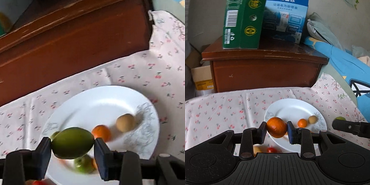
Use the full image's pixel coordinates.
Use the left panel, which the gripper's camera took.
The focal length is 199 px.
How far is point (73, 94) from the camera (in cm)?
42.3
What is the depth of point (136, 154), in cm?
9.0
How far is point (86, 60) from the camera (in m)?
0.44
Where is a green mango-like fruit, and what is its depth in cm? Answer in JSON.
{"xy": [72, 143], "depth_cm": 13.5}
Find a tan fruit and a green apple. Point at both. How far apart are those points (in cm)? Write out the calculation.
Tan fruit: at (125, 122), depth ≈ 28.8 cm
Green apple: at (84, 165), depth ≈ 26.0 cm
Difference in the image plane ≈ 8.4 cm
Depth difference = 28.8 - 26.0 = 2.8 cm
Straight-line distance = √(difference in the image plane² + depth difference²) = √(8.4² + 2.8²) = 8.9 cm
